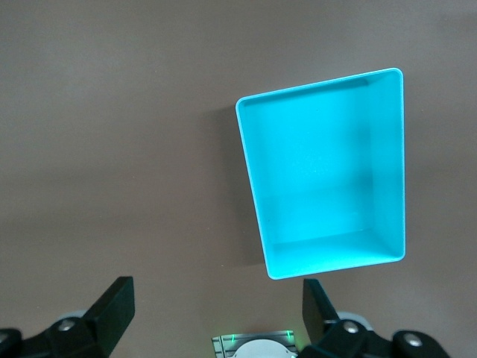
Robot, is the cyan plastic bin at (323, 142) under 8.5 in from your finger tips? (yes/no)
No.
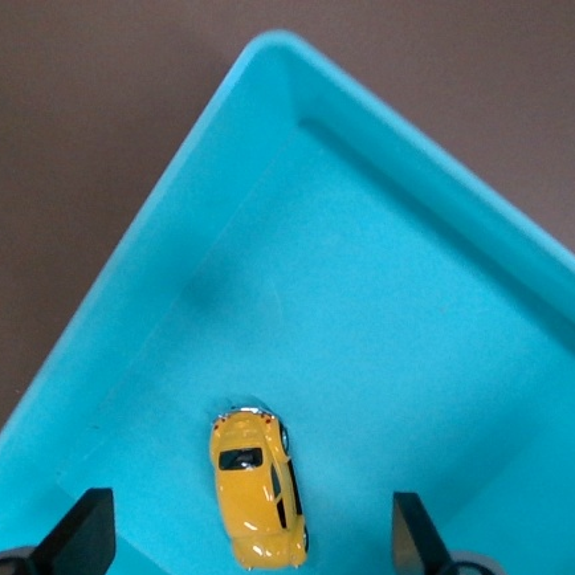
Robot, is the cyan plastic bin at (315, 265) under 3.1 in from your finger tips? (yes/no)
No.
